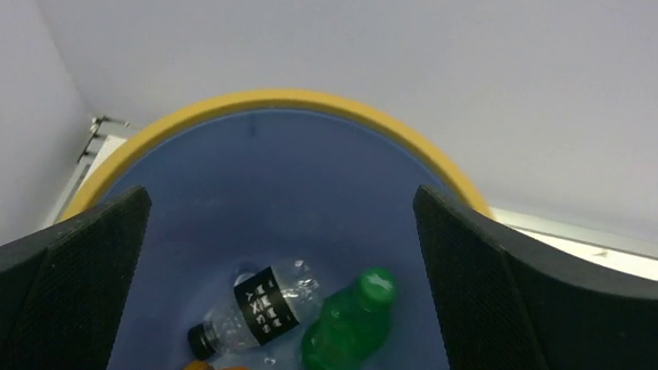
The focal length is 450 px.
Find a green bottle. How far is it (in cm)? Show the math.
Pixel: (348, 330)
Edge pixels: (323, 302), (378, 350)
Size in pixels = sqrt((378 - 323)^2 + (350 - 302)^2) = 73 px
True size ≈ 5.8 cm
Distance = focal length * true size / size in pixels = 450 * 5.8 / 73 = 35.8 cm
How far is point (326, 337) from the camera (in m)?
0.374
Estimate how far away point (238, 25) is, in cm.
43.6
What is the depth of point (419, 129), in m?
0.502
